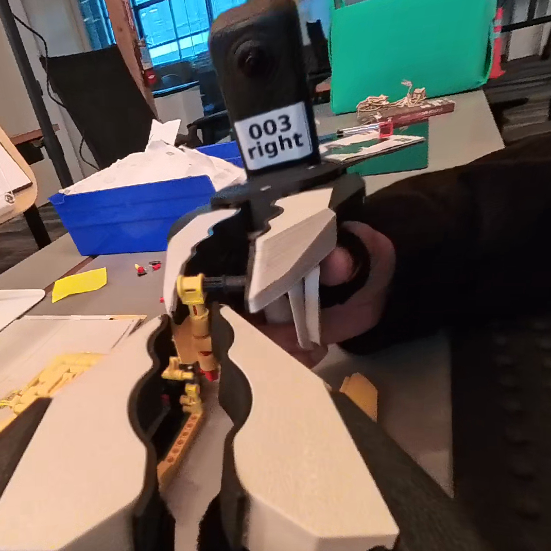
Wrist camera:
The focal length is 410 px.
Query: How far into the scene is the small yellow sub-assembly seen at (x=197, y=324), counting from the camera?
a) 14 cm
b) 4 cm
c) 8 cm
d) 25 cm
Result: a
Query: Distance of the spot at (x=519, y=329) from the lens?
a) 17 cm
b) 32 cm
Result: b
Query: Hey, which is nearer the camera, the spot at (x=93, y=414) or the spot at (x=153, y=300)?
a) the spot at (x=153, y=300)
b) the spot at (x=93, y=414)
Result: b
